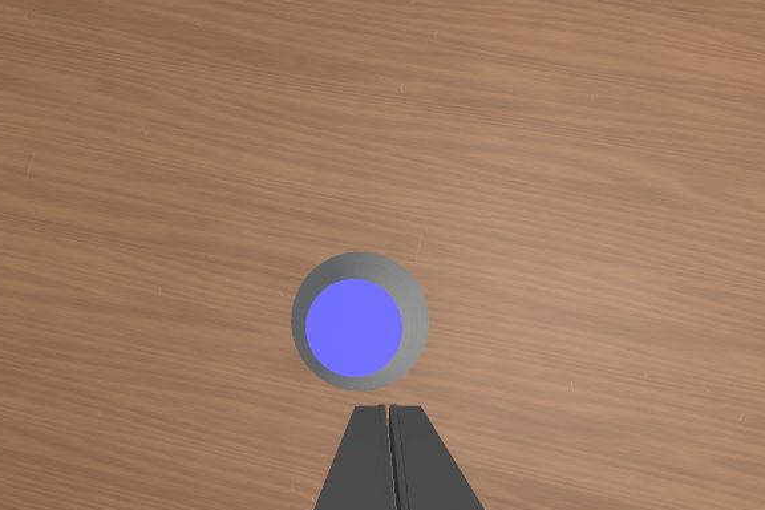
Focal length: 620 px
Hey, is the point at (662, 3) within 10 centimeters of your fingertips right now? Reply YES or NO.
NO
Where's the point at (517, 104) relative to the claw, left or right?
right
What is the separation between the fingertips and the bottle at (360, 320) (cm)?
7.9 centimeters
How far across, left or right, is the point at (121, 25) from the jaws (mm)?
left: 131 millimeters
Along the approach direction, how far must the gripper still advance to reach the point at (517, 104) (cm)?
24.0 centimeters
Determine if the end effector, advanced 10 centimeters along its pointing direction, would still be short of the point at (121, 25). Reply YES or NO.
YES
